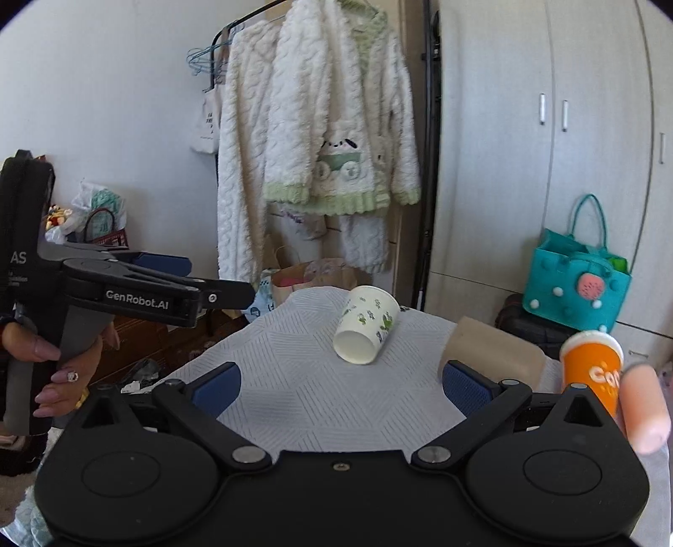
1. To drag the orange cup near [592, 357] toward the middle of the image, which side of it do you hold, left or right?
A) right B) left
B)
2. To make the orange cup near [592, 357] bump the leaf-printed paper cup near [370, 314] by a sideways shove, should the shove go rightward or leftward, as the camera sees it?
A) rightward B) leftward
B)
